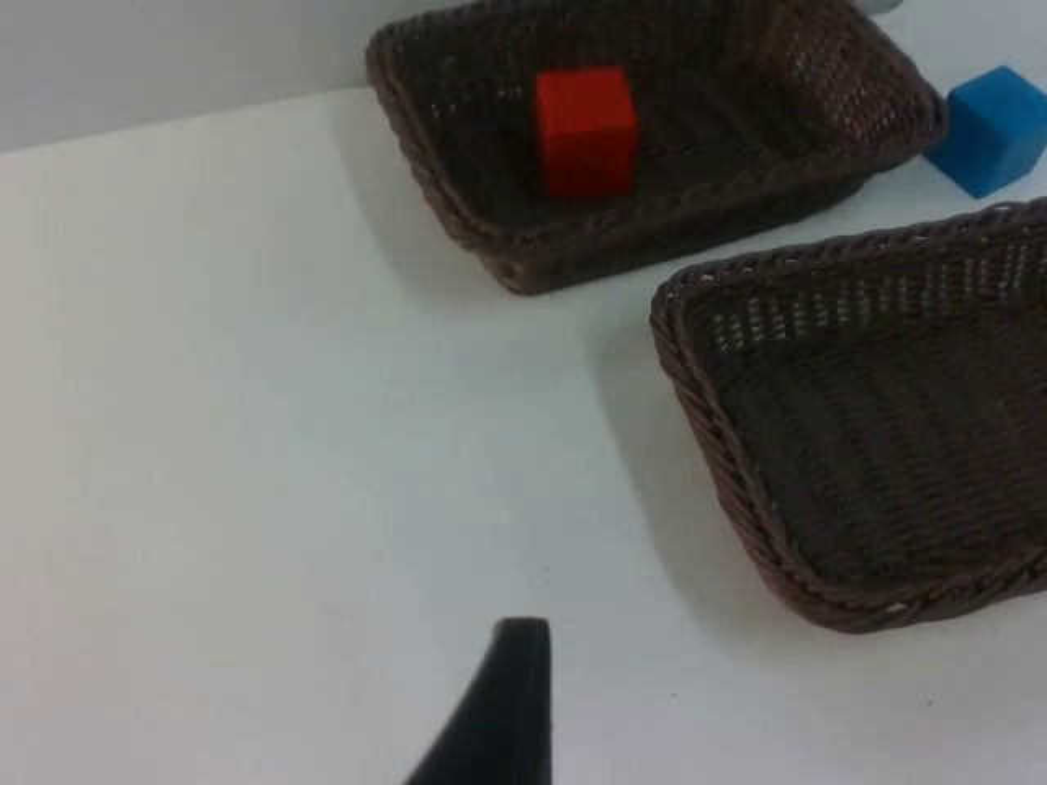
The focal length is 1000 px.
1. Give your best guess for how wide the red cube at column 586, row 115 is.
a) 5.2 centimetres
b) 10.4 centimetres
a) 5.2 centimetres
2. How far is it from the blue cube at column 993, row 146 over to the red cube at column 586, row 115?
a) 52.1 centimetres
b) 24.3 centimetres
b) 24.3 centimetres
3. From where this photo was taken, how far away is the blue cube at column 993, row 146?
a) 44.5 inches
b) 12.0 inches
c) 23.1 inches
c) 23.1 inches
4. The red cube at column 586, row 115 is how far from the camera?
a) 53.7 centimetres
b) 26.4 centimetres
a) 53.7 centimetres
